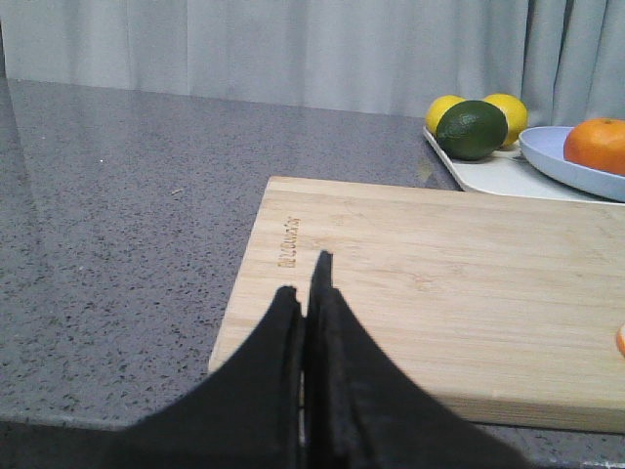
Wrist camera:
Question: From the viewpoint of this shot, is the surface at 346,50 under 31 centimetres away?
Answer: No.

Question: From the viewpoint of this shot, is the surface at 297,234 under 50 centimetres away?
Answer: Yes.

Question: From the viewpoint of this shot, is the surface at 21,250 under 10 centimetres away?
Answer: No.

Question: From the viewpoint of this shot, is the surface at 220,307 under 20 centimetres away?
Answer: No.

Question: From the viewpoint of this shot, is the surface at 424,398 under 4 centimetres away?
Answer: No.

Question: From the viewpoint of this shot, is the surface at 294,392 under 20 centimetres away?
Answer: Yes.

